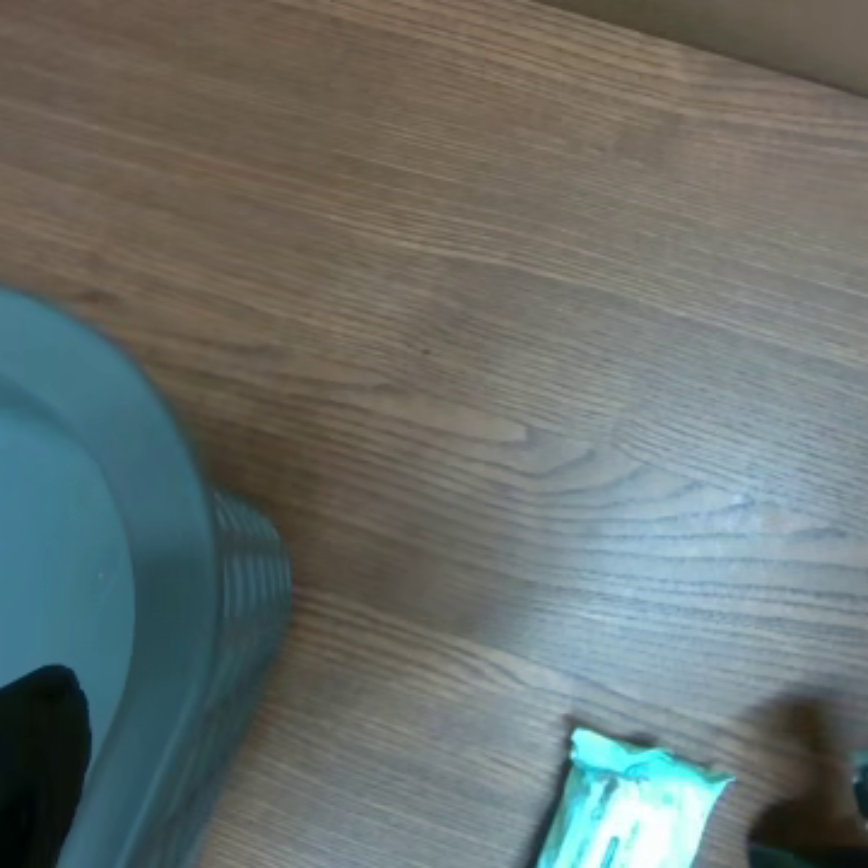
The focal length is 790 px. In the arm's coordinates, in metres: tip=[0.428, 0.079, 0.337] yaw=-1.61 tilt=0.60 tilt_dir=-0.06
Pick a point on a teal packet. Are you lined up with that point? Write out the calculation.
Teal packet: pixel (637, 804)
Spot straight below the gripper: (476, 588)
Gap right in the picture ≈ 0.082 m
Gap up in the picture ≈ -0.106 m
Picture right, in the arm's axes = (cos(yaw), sin(yaw)) = (cos(-1.61), sin(-1.61)) = (-0.039, -0.999)
Picture up, in the arm's axes = (-sin(yaw), cos(yaw)) = (0.999, -0.039)
Move = gap right × picture right + gap up × picture up = 0.082 × (-0.039, -0.999) + (-0.106) × (0.999, -0.039) = (-0.109, -0.078) m
Goal = tip + move = (0.428, 0.079) + (-0.109, -0.078) = (0.319, 0.001) m
Length of the move = √((-0.109)² + (-0.078)²) = 0.134 m
Lined up (within 0.02 m)? 0.134 ≥ 0.02, so no
